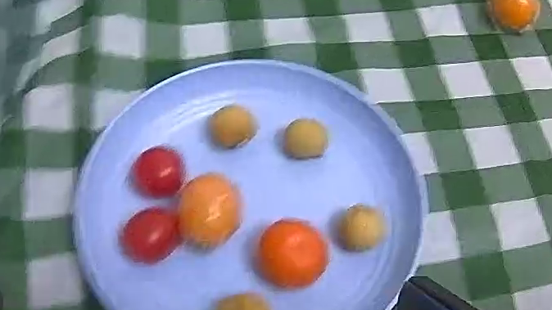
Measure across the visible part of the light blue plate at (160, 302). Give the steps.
Actual size: about 19.6 cm
Edges: (73, 217), (423, 217)
Size in the image = 423 - 73 = 350 px
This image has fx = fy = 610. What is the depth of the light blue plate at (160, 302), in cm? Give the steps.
Depth = focal length * actual size / size in the image = 610 * 19.6 / 350 = 34.2 cm
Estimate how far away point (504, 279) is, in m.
0.316
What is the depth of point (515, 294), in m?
0.310
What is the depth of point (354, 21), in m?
0.442
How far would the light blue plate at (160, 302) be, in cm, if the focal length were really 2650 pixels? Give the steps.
Depth = focal length * actual size / size in the image = 2650 * 19.6 / 350 = 148.4 cm
